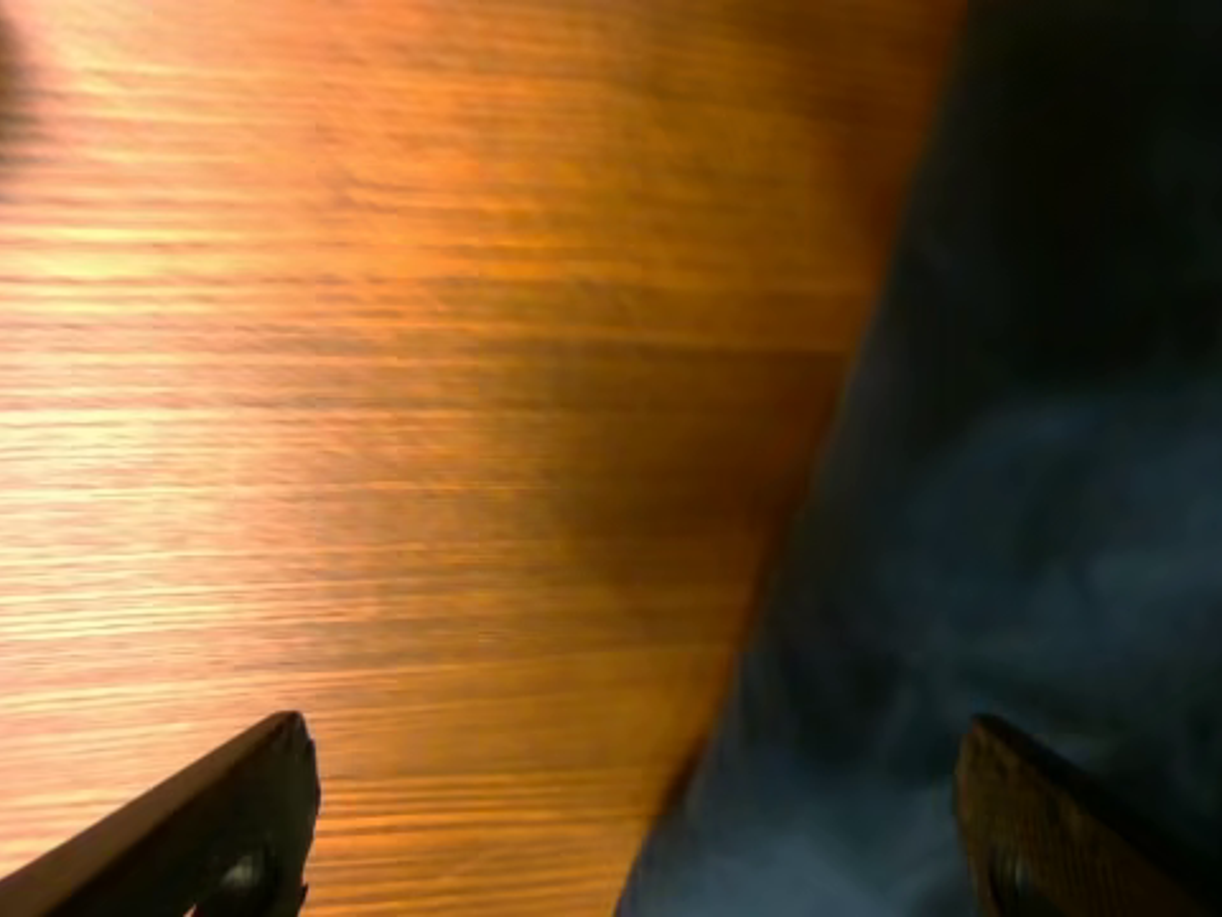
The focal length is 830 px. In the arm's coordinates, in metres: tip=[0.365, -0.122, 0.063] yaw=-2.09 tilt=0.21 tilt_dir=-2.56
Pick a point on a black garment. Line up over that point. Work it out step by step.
Black garment: pixel (1136, 485)
Where the gripper would land: (564, 431)
Gap right in the image ≈ 0.138 m
Gap up in the image ≈ -0.030 m
Image right, in the arm's axes = (cos(yaw), sin(yaw)) = (cos(-2.09), sin(-2.09)) = (-0.496, -0.868)
Image up, in the arm's axes = (-sin(yaw), cos(yaw)) = (0.868, -0.496)
Move = gap right × image right + gap up × image up = 0.138 × (-0.496, -0.868) + (-0.030) × (0.868, -0.496) = (-0.094, -0.105) m
Target = tip + move = (0.365, -0.122) + (-0.094, -0.105) = (0.271, -0.227) m
Length of the move = √((-0.094)² + (-0.105)²) = 0.141 m
Lined up already (within 0.02 m)? 0.141 ≥ 0.02, so no
